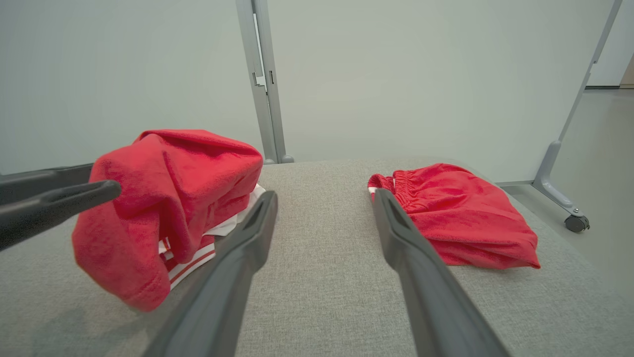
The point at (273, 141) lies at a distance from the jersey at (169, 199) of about 59.9 centimetres.
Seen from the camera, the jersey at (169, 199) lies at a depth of 17.5 centimetres.
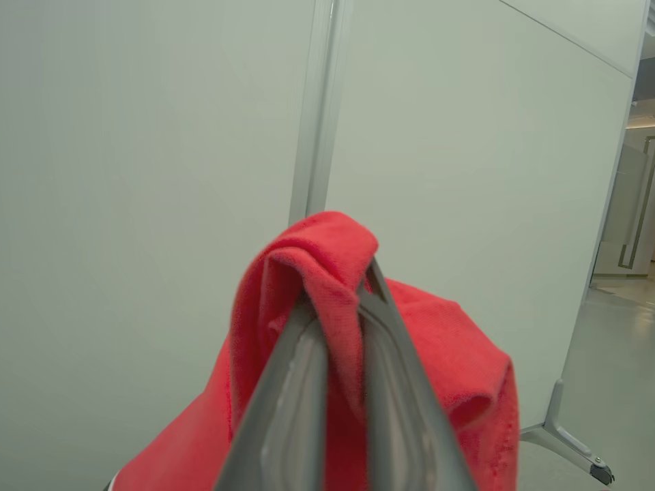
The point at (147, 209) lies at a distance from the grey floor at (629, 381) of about 245.7 centimetres.
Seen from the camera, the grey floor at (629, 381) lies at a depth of 177.6 centimetres.
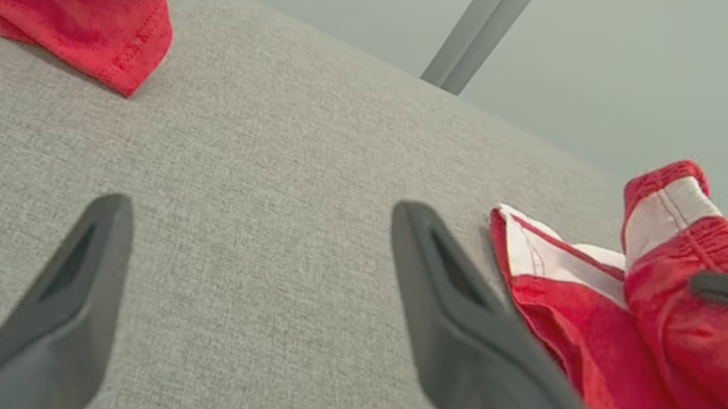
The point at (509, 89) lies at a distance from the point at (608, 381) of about 63.4 centimetres.
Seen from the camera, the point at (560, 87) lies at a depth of 88.5 centimetres.
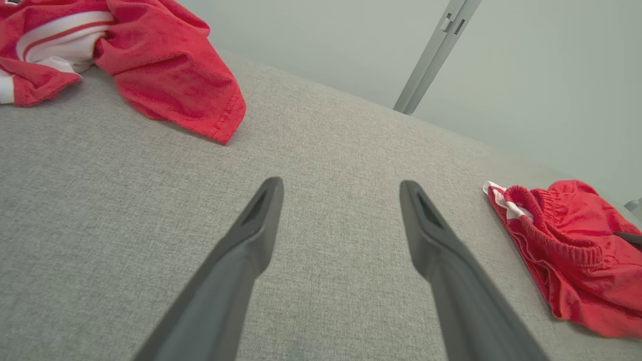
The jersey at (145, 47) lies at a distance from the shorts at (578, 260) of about 37.8 centimetres.
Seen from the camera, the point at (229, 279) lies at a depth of 6.8 centimetres.
